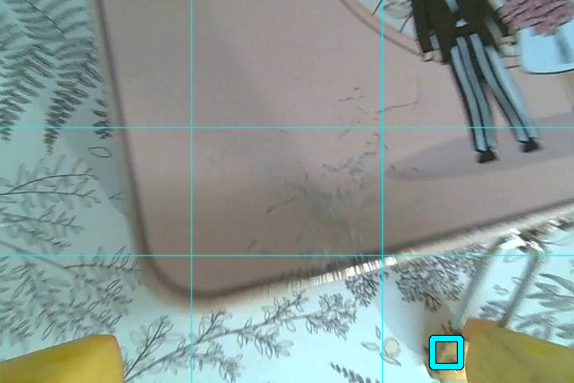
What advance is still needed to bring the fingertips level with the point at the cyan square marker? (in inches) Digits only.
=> 2.3
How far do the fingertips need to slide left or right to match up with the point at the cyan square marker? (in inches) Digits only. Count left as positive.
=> -2.5
